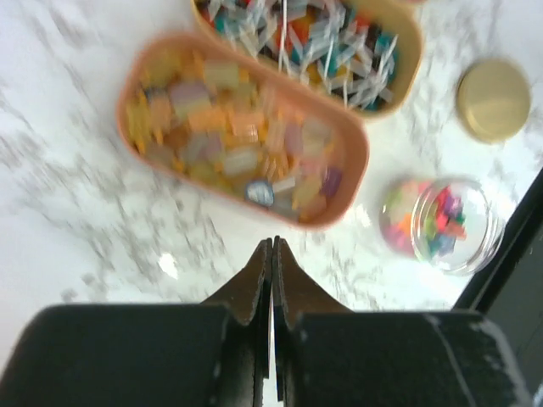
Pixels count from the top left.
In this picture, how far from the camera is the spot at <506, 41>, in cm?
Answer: 34.8 cm
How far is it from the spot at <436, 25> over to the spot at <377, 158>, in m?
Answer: 0.148 m
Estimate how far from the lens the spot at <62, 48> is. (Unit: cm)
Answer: 25.1 cm
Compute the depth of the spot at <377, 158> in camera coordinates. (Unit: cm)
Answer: 31.9 cm
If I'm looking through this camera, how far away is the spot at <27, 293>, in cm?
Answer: 25.3 cm
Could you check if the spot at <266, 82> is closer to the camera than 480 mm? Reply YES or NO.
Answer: YES
